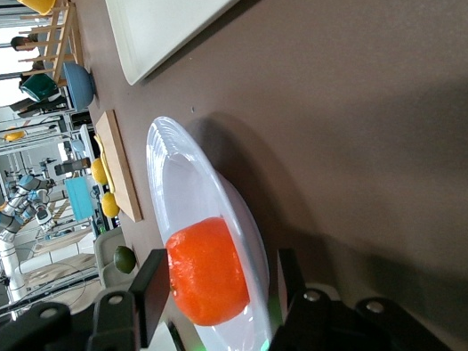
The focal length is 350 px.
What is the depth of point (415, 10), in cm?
10.5
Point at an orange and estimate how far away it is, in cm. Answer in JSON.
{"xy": [208, 286], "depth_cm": 21.8}
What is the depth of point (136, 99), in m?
0.491
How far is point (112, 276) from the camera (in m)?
1.704
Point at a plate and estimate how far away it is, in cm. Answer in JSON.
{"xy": [190, 192], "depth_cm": 31.2}
